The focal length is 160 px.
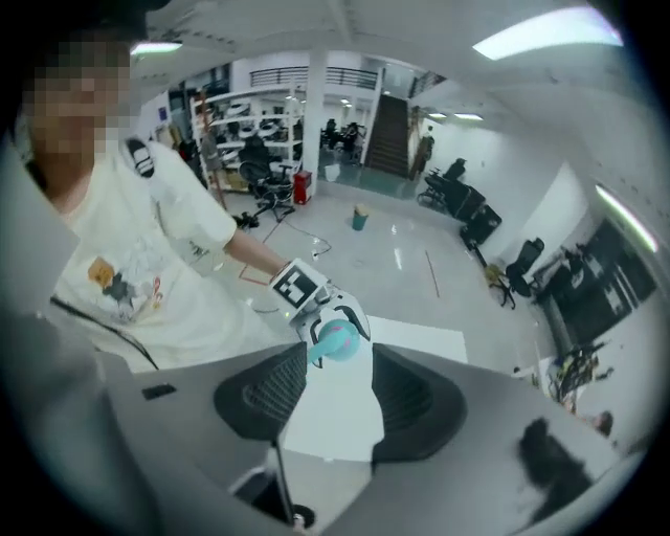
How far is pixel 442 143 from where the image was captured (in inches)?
131.40

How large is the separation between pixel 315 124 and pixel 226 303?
3170mm

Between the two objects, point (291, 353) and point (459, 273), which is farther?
point (459, 273)

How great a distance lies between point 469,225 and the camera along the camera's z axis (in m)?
2.933

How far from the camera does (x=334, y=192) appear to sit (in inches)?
123.59

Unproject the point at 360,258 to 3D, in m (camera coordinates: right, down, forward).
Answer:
(0.307, -0.146, 2.128)

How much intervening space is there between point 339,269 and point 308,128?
2.563 m

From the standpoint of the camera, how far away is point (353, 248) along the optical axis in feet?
7.287

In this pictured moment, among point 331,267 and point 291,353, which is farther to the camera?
point 331,267

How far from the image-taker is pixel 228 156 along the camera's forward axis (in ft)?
7.182

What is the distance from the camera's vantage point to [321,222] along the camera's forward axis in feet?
8.212

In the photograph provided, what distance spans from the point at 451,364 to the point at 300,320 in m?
0.237

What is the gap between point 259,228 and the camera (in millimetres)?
2232

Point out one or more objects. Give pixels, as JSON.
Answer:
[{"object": "bottle", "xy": [337, 339]}]

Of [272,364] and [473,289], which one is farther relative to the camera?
[473,289]

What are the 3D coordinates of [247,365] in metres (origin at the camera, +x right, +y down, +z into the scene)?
(-0.046, 0.049, 0.066)

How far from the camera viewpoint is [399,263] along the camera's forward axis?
7.134 ft

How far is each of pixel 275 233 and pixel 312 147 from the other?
1.795 metres
